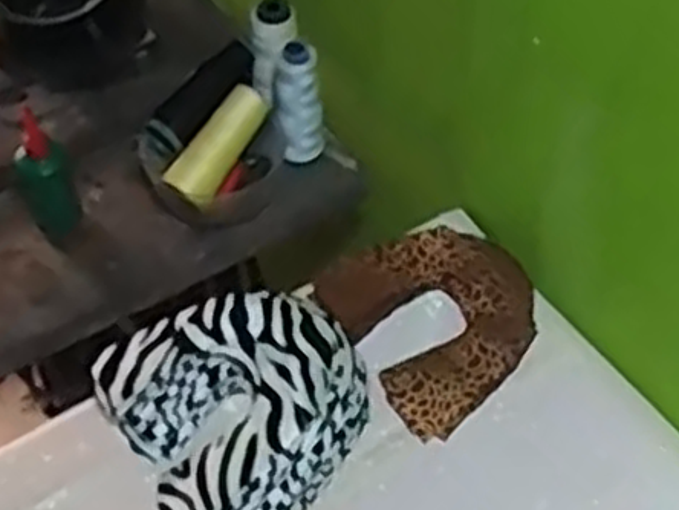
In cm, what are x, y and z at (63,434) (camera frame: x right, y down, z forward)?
(-20.4, 13.3, 73.3)

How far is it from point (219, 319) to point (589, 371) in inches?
11.61

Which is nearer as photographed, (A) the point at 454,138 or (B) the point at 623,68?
(B) the point at 623,68

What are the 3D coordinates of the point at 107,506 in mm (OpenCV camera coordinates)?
(-166, 179, 703)

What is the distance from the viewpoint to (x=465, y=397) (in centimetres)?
75.0

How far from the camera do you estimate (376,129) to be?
36.32 inches

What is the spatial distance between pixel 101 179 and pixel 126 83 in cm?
12.8

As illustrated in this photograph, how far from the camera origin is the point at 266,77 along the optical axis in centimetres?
90.6

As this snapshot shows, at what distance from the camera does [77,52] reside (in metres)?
0.939

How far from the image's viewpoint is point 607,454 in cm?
73.8

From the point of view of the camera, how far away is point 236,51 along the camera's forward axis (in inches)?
34.51

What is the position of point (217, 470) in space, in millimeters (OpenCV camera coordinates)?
(-83, 148, 672)

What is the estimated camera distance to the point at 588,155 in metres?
0.707

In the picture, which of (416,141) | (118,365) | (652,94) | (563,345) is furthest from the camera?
(416,141)

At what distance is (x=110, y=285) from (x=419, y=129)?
291 mm

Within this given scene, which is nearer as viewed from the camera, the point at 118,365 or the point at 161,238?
the point at 118,365

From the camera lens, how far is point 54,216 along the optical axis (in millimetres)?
847

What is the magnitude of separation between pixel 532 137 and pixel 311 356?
234 millimetres

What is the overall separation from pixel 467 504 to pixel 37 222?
432 mm

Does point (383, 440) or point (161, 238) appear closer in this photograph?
point (383, 440)

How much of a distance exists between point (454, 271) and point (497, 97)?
0.464 ft

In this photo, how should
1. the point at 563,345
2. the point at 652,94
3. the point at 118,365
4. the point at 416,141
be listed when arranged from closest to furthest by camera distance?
the point at 652,94, the point at 118,365, the point at 563,345, the point at 416,141

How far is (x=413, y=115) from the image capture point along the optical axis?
2.838 feet
